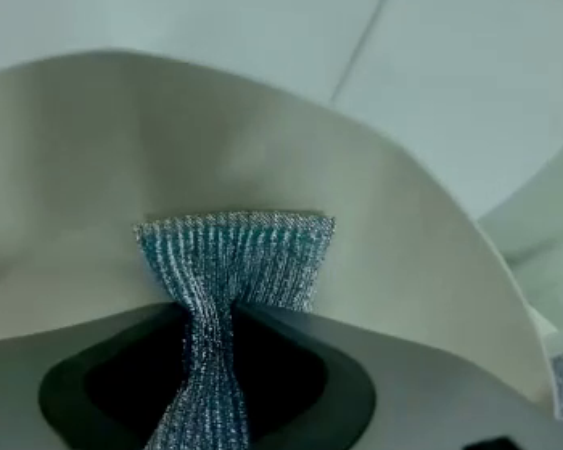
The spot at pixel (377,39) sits 75 mm from the camera.
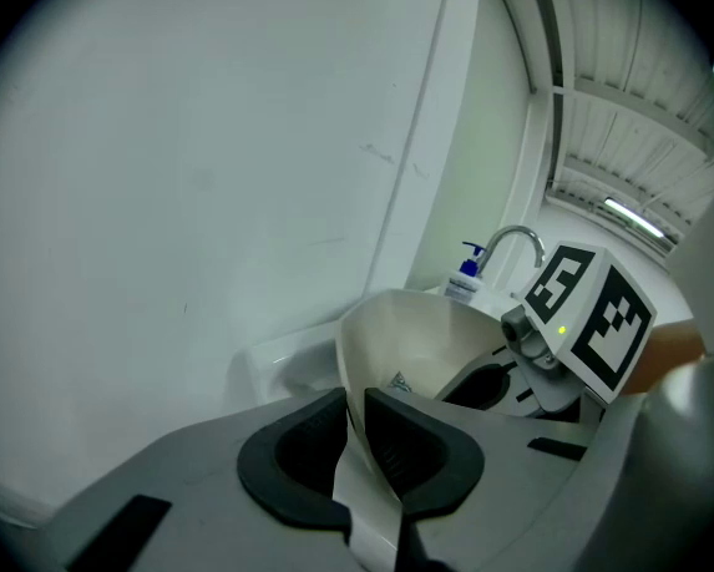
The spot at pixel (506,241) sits 1331 mm from the camera.
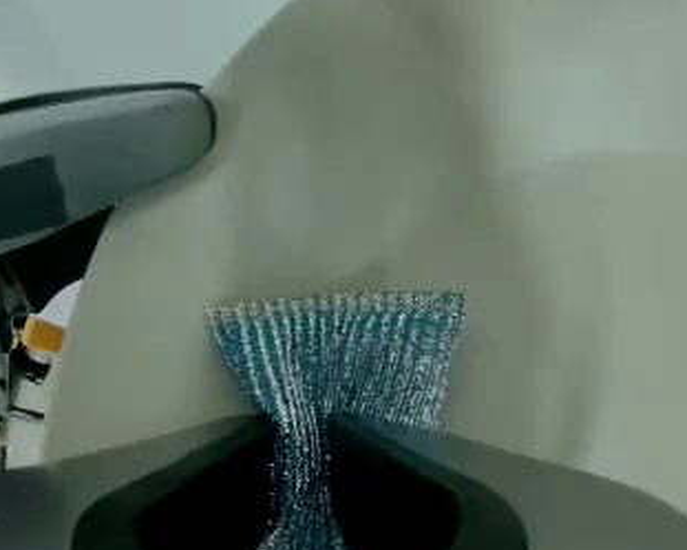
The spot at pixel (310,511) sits 99 mm from the camera.
